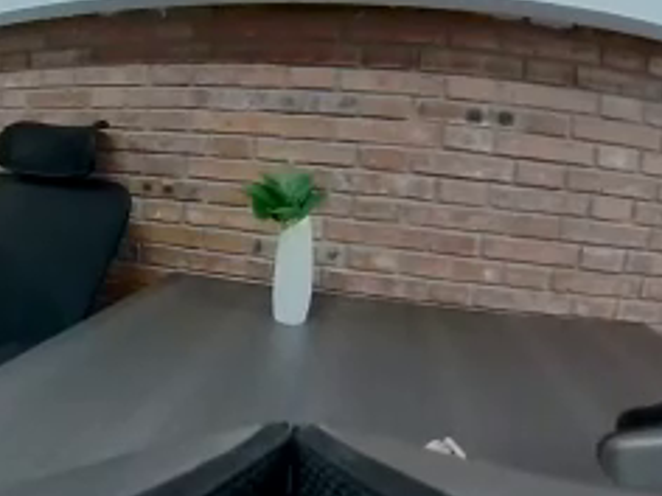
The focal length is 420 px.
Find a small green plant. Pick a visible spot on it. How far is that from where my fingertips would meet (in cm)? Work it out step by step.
Where the fingertips would meet: pixel (315, 414), depth ≈ 11.0 cm
Small green plant: pixel (281, 200), depth ≈ 74.8 cm
Forward = object depth - fingertip depth = 74.8 - 11.0 = 63.8 cm
Right of the fingertips ≈ -1.7 cm
Down from the fingertips ≈ -8.8 cm
Total distance = sqrt(forward^2 + right^2 + down^2) = sqrt(63.8^2 + (-1.7)^2 + (-8.8)^2) = 64.4 cm
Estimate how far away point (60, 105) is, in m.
1.11
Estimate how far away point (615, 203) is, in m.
0.85
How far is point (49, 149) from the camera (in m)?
0.98
